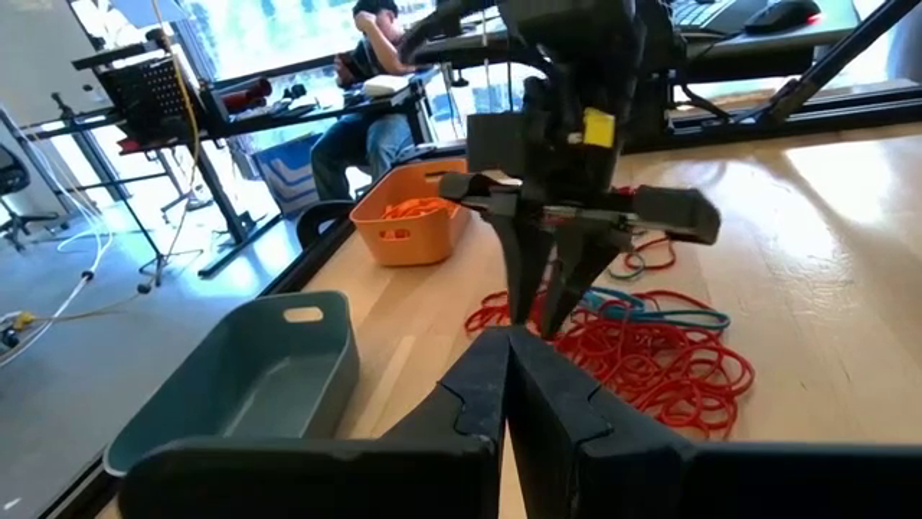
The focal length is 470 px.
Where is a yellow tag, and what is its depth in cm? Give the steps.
Pixel: (597, 120)
Endpoints: (598, 145), (600, 111)
Size in pixels = √((600 − 598)² + (145 − 111)²) = 34 px
Physical size ≈ 1.8 cm
Distance = focal length × physical size / size in pixels = 470 × 1.8 / 34 = 24.9 cm
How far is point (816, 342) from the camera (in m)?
0.288
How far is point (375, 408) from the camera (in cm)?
31.9
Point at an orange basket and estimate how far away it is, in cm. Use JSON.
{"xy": [414, 240], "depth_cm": 45.7}
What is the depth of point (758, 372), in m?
0.278
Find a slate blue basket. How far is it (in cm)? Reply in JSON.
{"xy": [264, 381], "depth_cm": 36.7}
